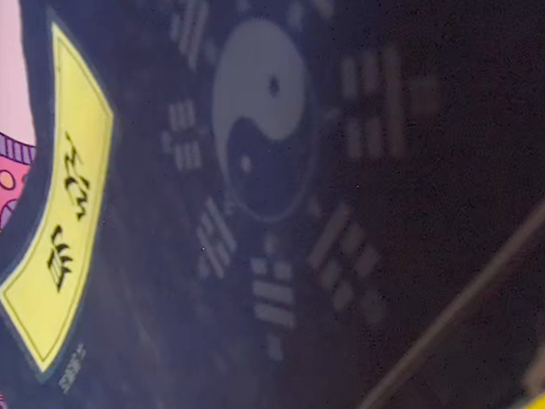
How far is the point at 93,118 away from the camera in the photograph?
140 millimetres

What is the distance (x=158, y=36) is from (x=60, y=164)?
64 millimetres

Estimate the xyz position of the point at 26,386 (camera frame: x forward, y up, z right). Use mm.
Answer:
(189, -58, -81)

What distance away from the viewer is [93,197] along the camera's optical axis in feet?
0.482

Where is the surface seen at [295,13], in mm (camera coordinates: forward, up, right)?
(83, 25, 4)

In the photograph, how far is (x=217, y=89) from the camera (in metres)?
0.100

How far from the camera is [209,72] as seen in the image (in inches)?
3.97

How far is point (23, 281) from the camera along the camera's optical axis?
184 mm

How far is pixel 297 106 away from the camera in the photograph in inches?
3.35

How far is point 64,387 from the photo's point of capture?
0.561ft

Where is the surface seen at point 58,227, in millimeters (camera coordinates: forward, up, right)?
(166, -7, -60)

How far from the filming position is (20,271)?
0.186 meters

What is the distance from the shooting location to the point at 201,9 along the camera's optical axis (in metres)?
0.100
